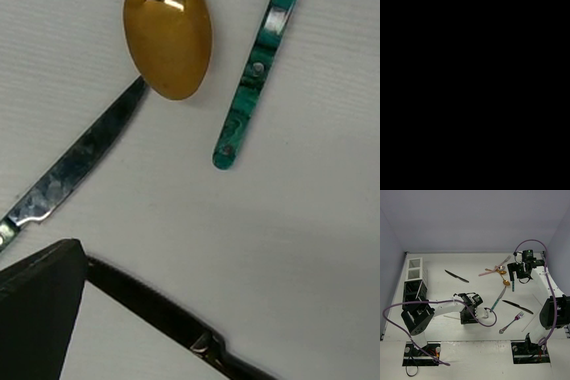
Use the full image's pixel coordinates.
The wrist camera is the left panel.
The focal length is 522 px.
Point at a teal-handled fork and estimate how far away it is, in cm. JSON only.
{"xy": [260, 62], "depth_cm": 26.5}
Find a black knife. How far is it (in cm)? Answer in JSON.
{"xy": [215, 354], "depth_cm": 31.9}
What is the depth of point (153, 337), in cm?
31.7
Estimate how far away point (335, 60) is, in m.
0.27
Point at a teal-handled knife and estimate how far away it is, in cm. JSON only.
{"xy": [44, 195], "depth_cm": 28.8}
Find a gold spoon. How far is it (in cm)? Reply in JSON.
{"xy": [168, 28], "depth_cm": 24.6}
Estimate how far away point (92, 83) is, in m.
0.27
